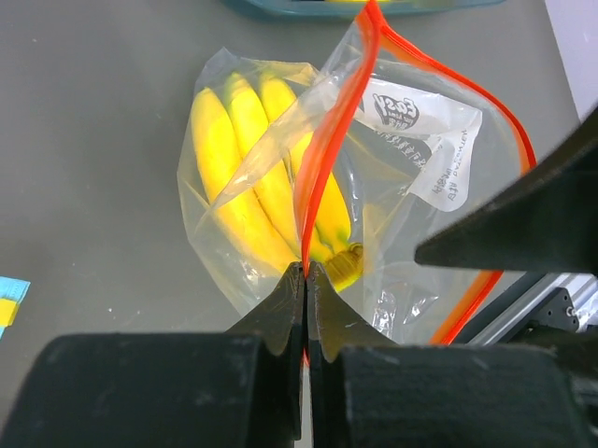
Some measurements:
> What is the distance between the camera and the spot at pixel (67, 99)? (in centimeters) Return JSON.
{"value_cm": 28.1}
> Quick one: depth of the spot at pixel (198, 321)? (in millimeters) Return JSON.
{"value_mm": 320}
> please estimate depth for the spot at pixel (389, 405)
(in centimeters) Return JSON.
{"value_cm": 3.0}
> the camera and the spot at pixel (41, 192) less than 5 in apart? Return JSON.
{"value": false}
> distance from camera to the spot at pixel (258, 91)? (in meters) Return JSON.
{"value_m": 0.302}
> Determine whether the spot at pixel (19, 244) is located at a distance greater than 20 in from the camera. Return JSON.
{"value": false}
